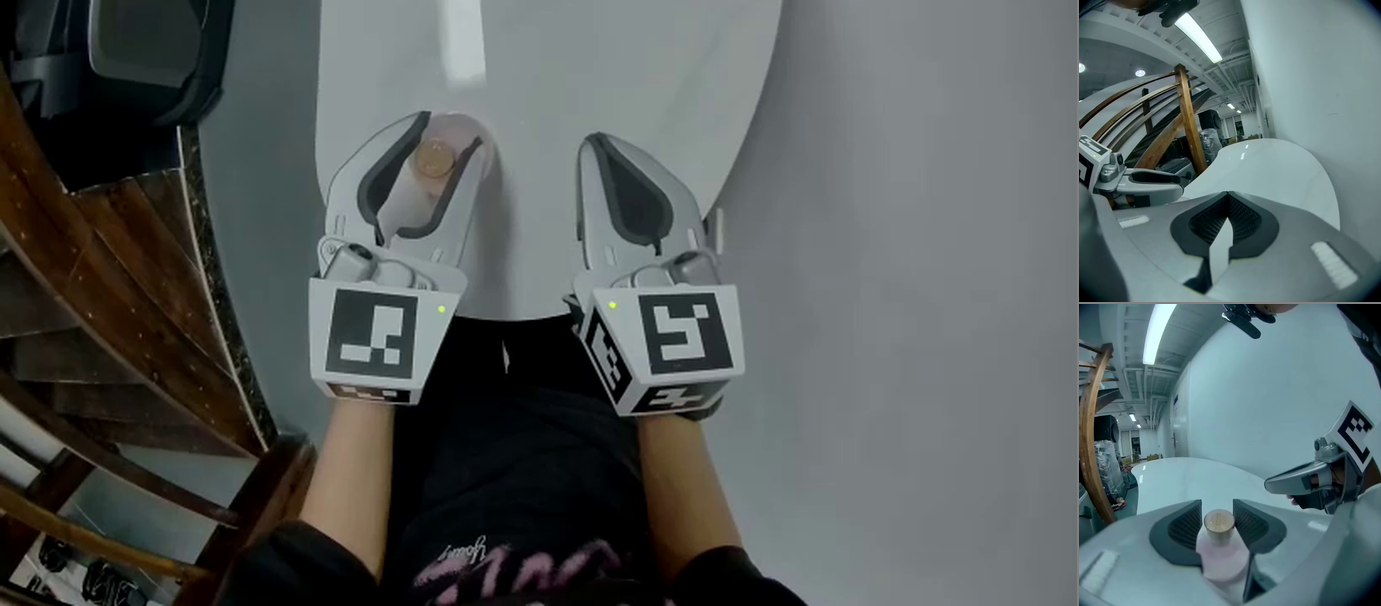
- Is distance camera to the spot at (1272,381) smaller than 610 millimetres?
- yep
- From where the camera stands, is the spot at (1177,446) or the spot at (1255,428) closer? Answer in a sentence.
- Checking the spot at (1177,446) against the spot at (1255,428), the one with less depth is the spot at (1255,428).
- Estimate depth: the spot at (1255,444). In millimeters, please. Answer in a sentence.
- The distance from the camera to the spot at (1255,444) is 472 millimetres.
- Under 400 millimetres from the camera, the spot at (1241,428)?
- nope
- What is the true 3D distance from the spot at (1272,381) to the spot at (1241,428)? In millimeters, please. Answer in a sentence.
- The straight-line distance between the spot at (1272,381) and the spot at (1241,428) is 300 millimetres.
